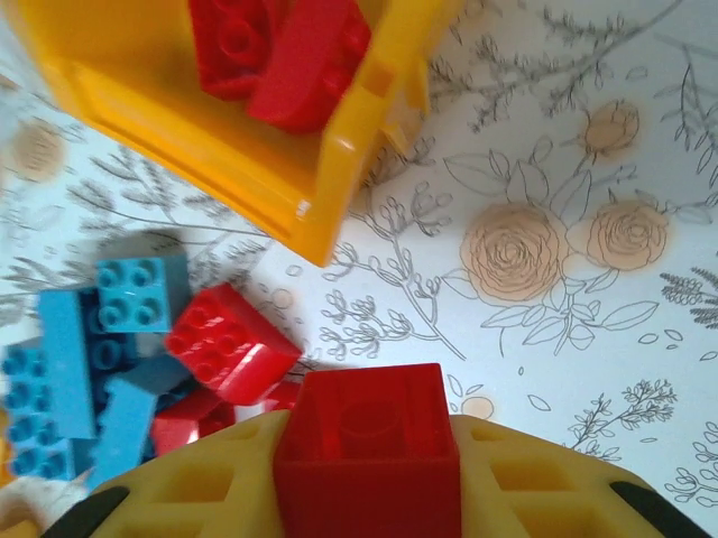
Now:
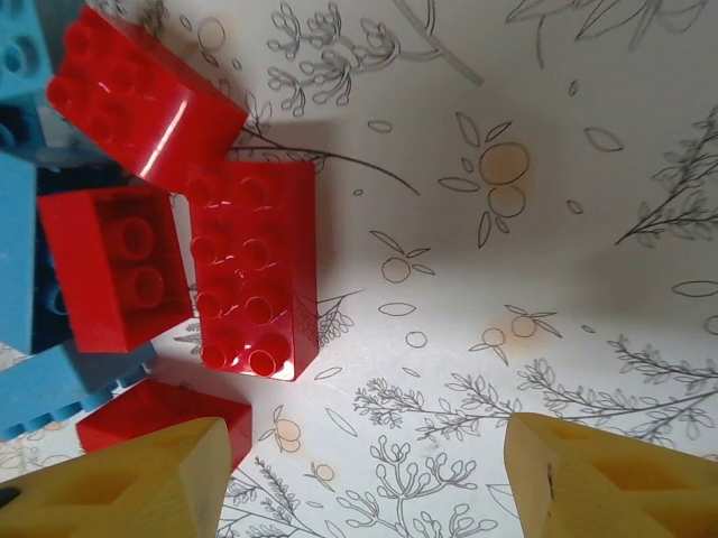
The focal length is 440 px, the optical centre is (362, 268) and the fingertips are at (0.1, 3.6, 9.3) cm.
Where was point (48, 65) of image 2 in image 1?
[167, 319]
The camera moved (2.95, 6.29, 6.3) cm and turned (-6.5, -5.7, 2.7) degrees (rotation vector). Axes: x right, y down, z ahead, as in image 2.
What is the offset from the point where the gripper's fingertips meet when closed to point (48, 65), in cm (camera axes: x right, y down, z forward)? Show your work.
In image 1: (167, 319)
Lens distortion: small
Without the rotation = (167, 319) rotated by (6.5, 5.7, -2.7) degrees = (220, 276)
Parallax in y = 276 − 65 = 211 px
Pixels from centre = 276 − 268 = 8 px
Depth = (focal length × move down − pixels from centre × move ahead) / parallax = (440 × 6.29 − 8 × 6.3) / 211 = (2767.6 − 50.4) / 211 = 2717.2 / 211 = 12.9 cm
Right of the camera ≈ -9.3 cm
Down from the camera ≈ -6.1 cm
From the fingertips = (right, down, depth) − fingertips = (-9.3, -6.1, 12.9) − (0.1, 3.6, 9.3) = (-9.4, -9.7, 3.6) cm
Is that point where the fingertips would close? no
